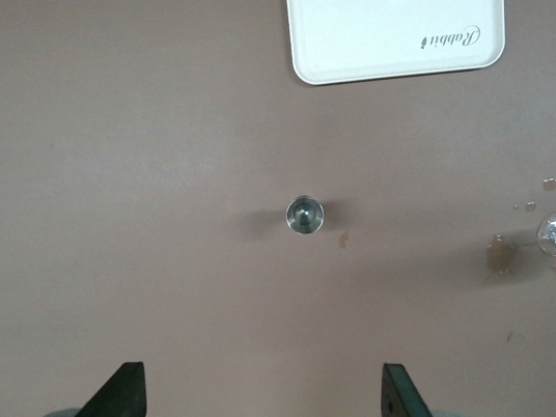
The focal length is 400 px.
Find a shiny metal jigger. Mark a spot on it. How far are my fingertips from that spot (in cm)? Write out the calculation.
Where the fingertips would meet: pixel (263, 387), depth ~ 16.4 cm
Shiny metal jigger: pixel (304, 216), depth ~ 61.7 cm
Ahead = object depth - fingertip depth = 61.7 - 16.4 = 45.3 cm
Right of the fingertips ~ 3.5 cm
Down from the fingertips ~ -9.2 cm
Total distance = sqrt(ahead**2 + right**2 + down**2) = sqrt(45.3**2 + 3.5**2 + (-9.2)**2) = 46.4 cm
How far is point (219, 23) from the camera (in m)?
0.587
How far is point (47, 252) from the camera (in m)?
0.636
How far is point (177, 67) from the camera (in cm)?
59.6
